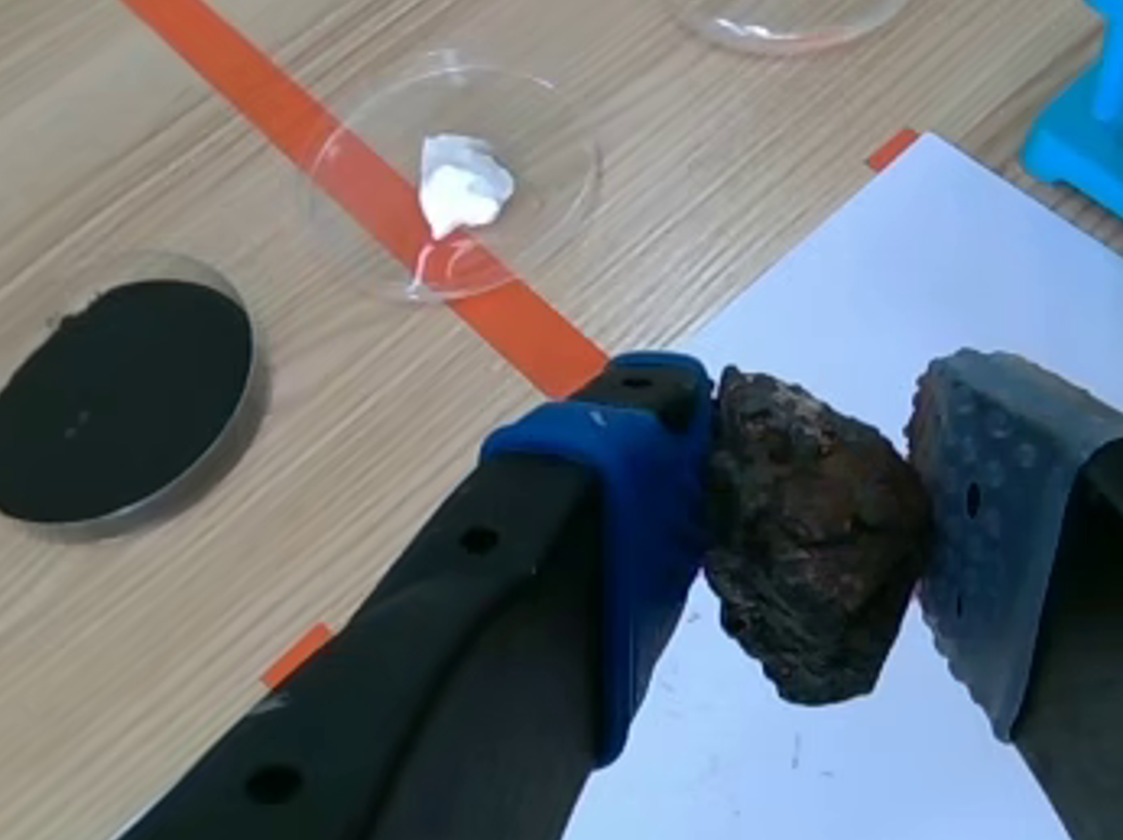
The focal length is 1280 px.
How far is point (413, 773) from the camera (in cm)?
8.0
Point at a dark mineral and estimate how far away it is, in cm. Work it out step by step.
Location: (822, 520)
Opposite edges: (798, 702), (830, 406)
Apparent size = sqrt((830 - 798)**2 + (702 - 406)**2) = 298 px
Real size ~ 3.5 cm
Depth = focal length * real size / apparent size = 1280 * 3.5 / 298 = 15.0 cm
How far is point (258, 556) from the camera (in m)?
0.33
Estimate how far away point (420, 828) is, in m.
0.08
